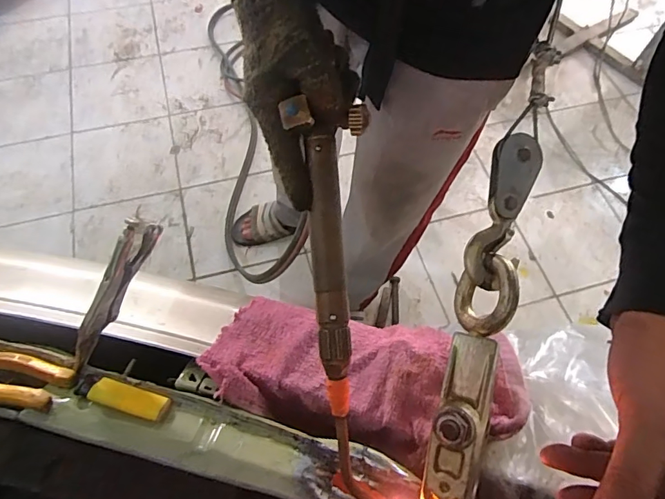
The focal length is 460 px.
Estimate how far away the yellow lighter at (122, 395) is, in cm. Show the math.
Edge pixels: (79, 382), (167, 412)
Real size ≈ 8.2 cm
Apparent size = √((167 - 79)² + (412 - 382)²) = 93 px
Depth = focal length · real size / apparent size = 460 · 8.2 / 93 = 40.6 cm
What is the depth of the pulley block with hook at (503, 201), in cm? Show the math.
Edge pixels: (529, 134), (472, 281)
Real size ≈ 13.7 cm
Apparent size = √((529 - 472)² + (281 - 134)²) = 158 px
Depth = focal length · real size / apparent size = 460 · 13.7 / 158 = 39.9 cm
